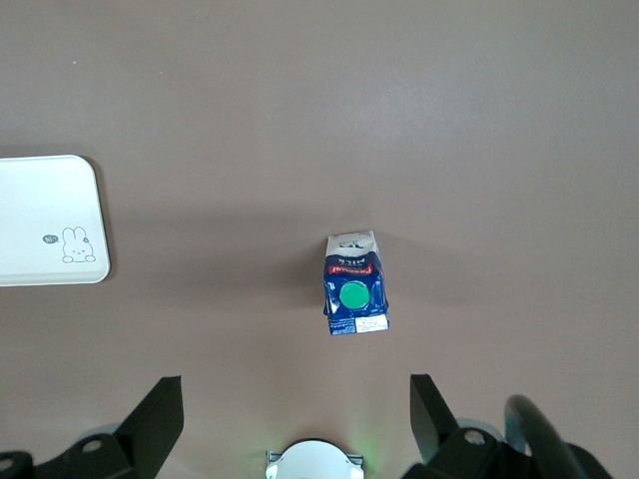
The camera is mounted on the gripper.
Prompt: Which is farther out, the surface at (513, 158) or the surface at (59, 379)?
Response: the surface at (59, 379)

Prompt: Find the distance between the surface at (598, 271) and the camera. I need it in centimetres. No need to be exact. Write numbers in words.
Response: sixty-four centimetres

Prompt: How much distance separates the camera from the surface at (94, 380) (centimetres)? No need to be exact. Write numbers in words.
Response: seventy-three centimetres

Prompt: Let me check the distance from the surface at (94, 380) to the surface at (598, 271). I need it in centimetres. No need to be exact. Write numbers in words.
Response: ninety-two centimetres

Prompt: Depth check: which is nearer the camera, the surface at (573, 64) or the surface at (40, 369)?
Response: the surface at (573, 64)

